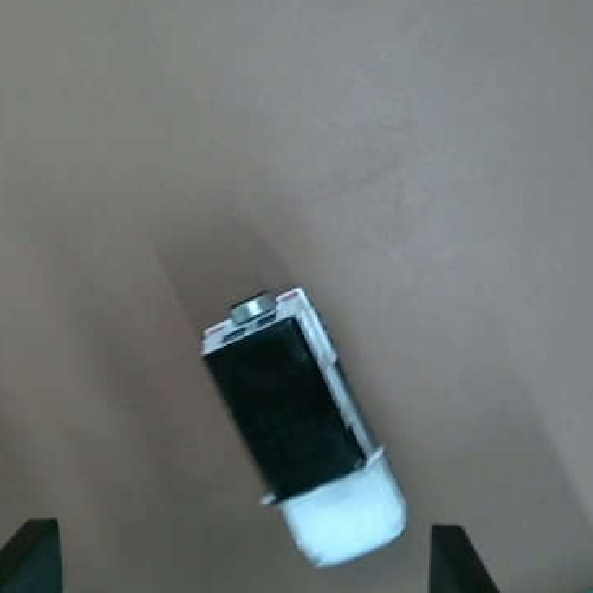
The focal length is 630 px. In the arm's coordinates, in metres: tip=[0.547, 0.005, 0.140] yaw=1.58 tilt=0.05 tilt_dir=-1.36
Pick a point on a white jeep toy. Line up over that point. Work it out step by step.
White jeep toy: pixel (299, 428)
Where the gripper would land: (274, 431)
Error right in the image ≈ 0.010 m
Error up in the image ≈ 0.001 m
Image right, in the arm's axes = (cos(yaw), sin(yaw)) = (cos(1.58), sin(1.58)) = (-0.009, 1.000)
Image up, in the arm's axes = (-sin(yaw), cos(yaw)) = (-1.000, -0.009)
Move = error right · image right + error up · image up = 0.010 · (-0.009, 1.000) + 0.001 · (-1.000, -0.009) = (-0.001, 0.010) m
Goal = tip + move = (0.547, 0.005) + (-0.001, 0.010) = (0.546, 0.015) m
Distance to move = √((-0.001)² + 0.010²) = 0.010 m
Lined up before the move (within 0.02 m)? 0.010 < 0.02, so yes
